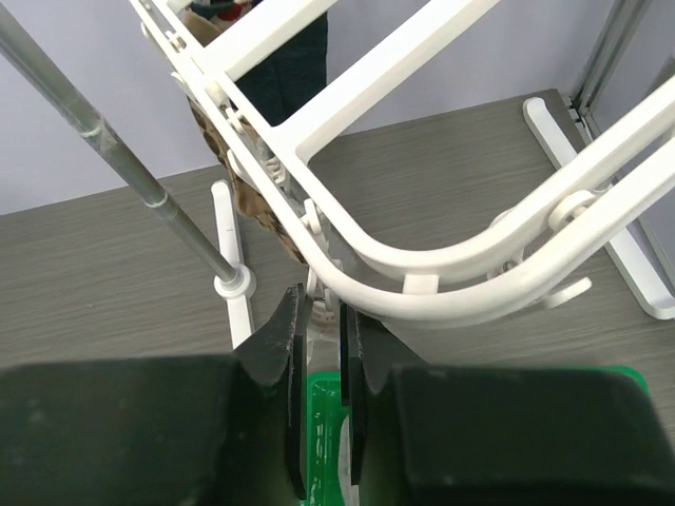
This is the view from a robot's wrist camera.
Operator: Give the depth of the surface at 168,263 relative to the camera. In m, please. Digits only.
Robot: 0.673
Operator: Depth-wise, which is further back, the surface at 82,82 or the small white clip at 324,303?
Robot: surface at 82,82
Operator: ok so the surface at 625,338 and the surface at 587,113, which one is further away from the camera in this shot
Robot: surface at 587,113
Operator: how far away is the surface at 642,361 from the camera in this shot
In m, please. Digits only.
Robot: 0.496
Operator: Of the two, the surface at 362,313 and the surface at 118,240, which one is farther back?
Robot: surface at 118,240
